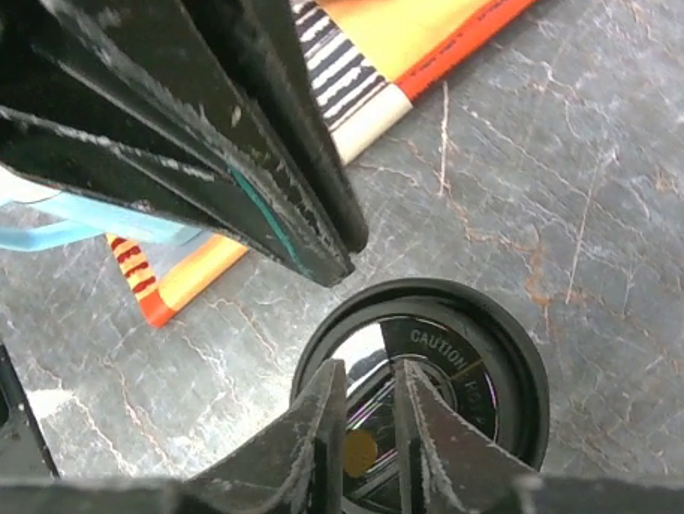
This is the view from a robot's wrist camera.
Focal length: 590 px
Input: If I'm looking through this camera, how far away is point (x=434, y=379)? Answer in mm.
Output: Roughly 177 millimetres
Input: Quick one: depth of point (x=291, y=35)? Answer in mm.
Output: Roughly 114 millimetres
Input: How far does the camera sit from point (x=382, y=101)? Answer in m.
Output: Roughly 0.335 metres
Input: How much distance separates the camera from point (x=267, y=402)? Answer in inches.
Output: Roughly 13.0 inches
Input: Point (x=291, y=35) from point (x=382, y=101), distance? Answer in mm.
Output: Roughly 228 millimetres
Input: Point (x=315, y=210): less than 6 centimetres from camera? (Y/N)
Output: N
